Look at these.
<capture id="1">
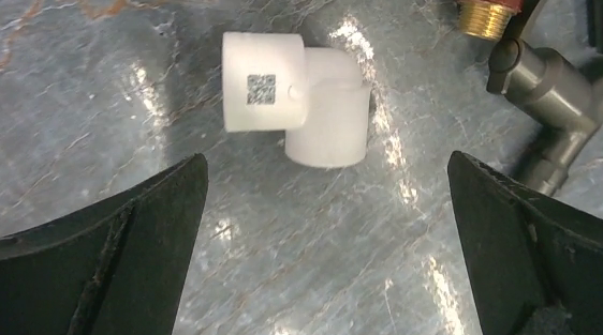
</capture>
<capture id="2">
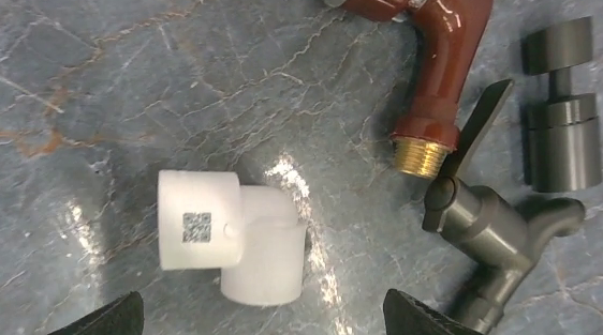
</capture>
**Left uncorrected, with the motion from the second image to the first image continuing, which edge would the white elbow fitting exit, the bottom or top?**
Top

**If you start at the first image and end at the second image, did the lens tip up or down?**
Up

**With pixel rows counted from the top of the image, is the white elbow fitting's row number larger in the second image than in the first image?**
Yes

